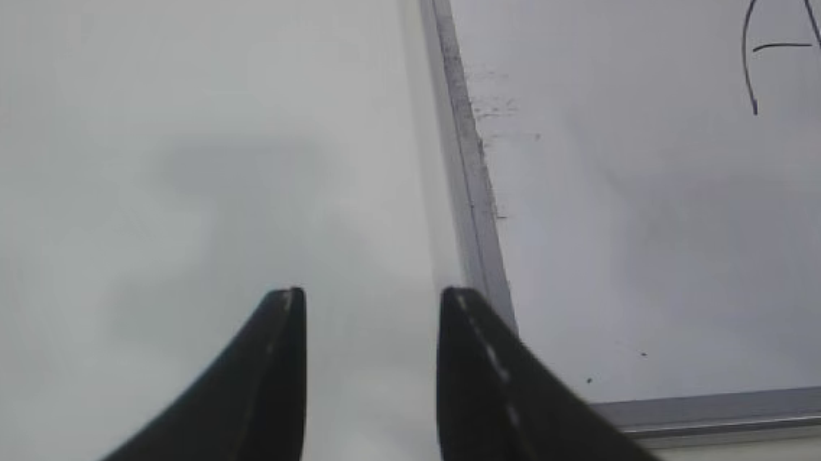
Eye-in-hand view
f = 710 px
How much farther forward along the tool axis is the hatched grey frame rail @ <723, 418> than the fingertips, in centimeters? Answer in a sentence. For the fingertips to be even with the hatched grey frame rail @ <723, 418>, the arm must advance 13.7cm.
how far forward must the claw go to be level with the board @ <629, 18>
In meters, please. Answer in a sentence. The remaining forward travel before the fingers are even with the board @ <629, 18> is 0.343m.
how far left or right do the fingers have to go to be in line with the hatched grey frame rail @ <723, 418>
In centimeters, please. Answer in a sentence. The side-to-side move that centers the gripper on the hatched grey frame rail @ <723, 418> is 14.6cm to the right.
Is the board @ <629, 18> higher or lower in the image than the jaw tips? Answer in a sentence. The board @ <629, 18> is higher in the image.
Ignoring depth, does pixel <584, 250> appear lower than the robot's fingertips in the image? No.
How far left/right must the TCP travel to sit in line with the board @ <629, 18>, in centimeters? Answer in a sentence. For the fingers to line up with the board @ <629, 18>, the hand should shift 16.2cm to the right.
